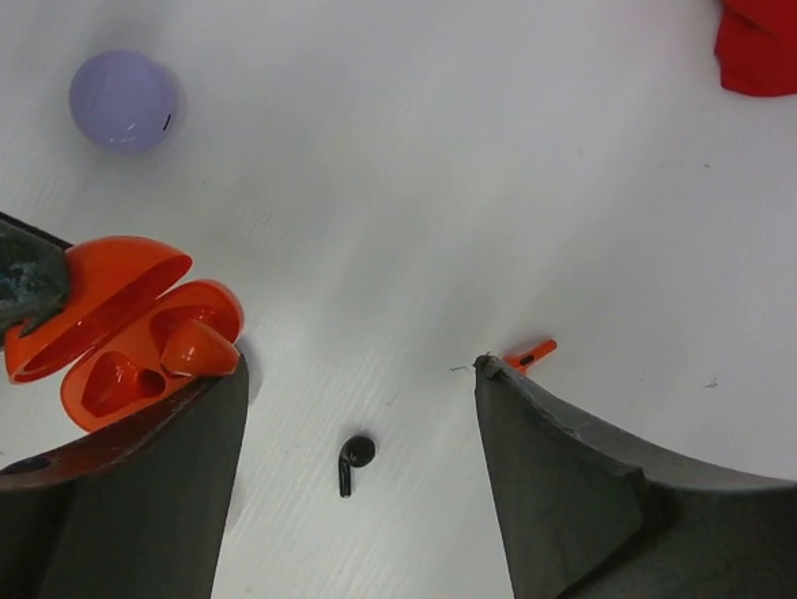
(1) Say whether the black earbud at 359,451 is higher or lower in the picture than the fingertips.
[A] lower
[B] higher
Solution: A
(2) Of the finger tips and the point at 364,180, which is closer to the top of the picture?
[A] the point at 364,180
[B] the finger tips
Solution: A
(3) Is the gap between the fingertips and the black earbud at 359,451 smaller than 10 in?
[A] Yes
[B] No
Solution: A
